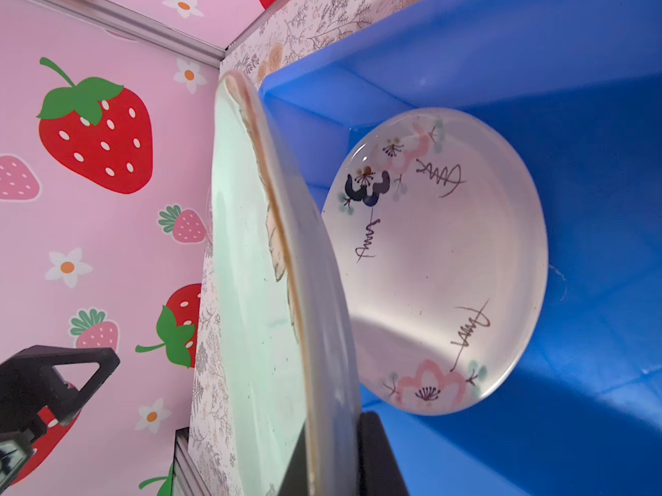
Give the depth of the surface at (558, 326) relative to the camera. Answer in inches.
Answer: I'd estimate 7.3 in.
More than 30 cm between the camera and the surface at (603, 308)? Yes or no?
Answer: no
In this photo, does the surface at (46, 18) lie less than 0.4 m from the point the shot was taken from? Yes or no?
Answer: no
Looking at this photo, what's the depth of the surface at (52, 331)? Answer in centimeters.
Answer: It's 60.0 cm away.
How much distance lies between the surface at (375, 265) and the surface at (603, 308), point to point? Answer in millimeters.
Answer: Approximately 155 mm.
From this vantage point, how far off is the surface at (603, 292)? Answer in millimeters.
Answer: Around 170 mm.
